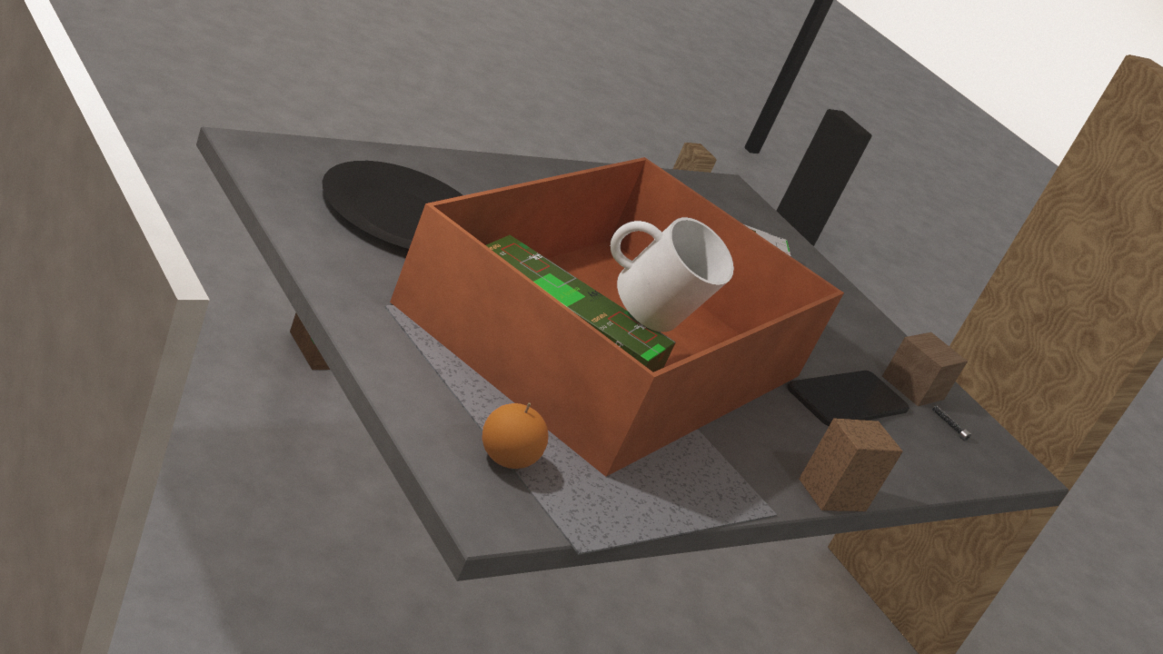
depth at the box near (849, 465) = 1.40 m
camera range to the phone near (848, 397) = 1.64 m
more distant: point (38, 265) or point (339, 202) = Point (339, 202)
estimated depth of the plate near (383, 197) = 1.64 m
